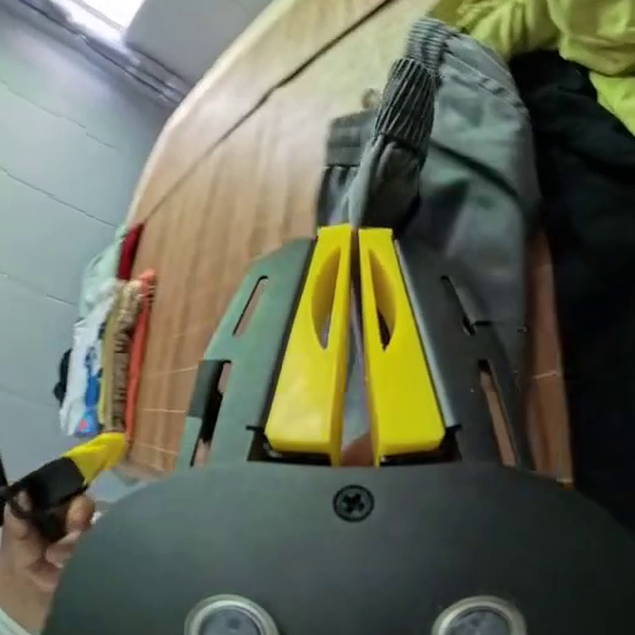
### So how far away from us is the spot at (x=517, y=0) in this picture?
178 mm.

### So how far away from us is the spot at (x=559, y=463) in this picture?
162 mm.

### So how far away from us is the spot at (x=332, y=77) in this picture?
472 mm.

### So how far away from us is the spot at (x=202, y=47) in this picture?
1799 mm.

